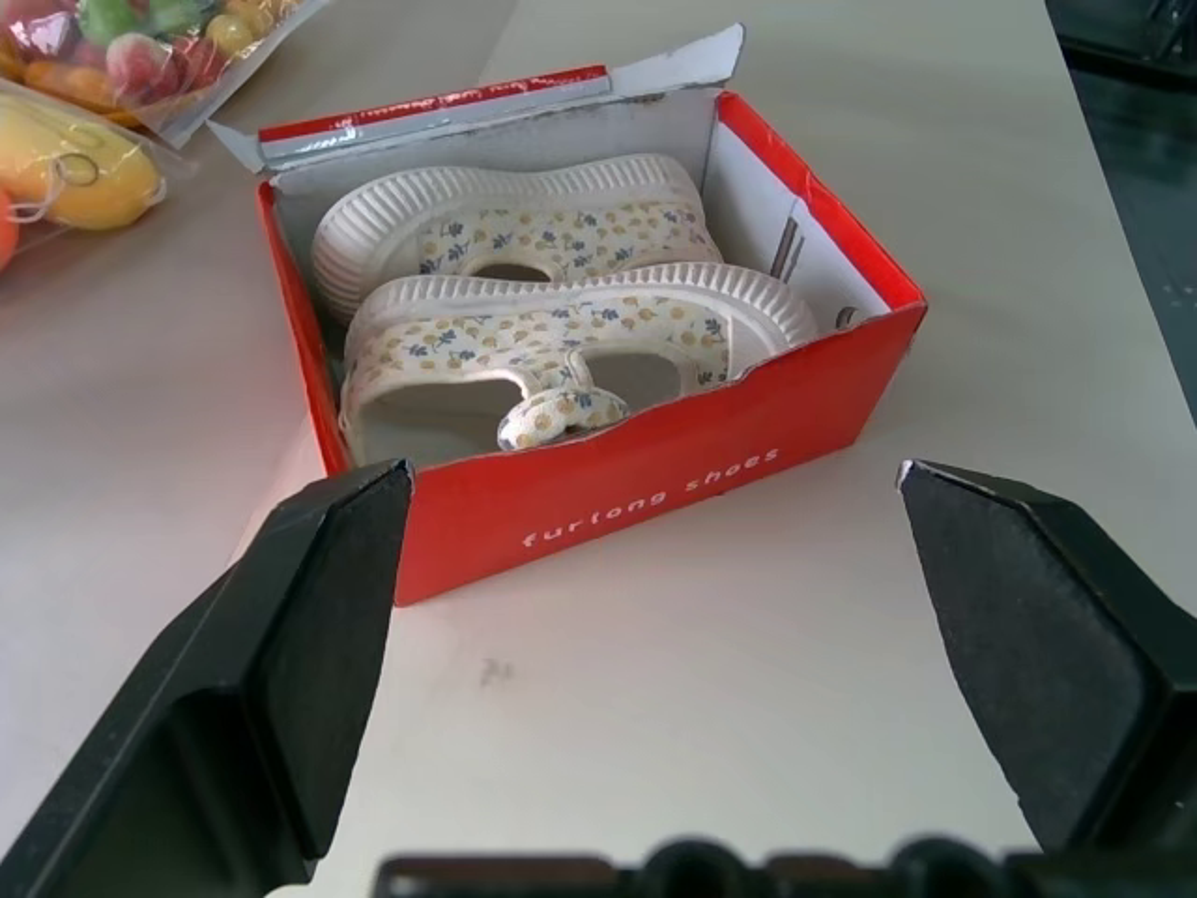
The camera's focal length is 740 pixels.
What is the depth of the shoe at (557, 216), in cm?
28.2
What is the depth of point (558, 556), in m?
0.250
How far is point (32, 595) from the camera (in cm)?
22.5
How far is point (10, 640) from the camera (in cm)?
21.8
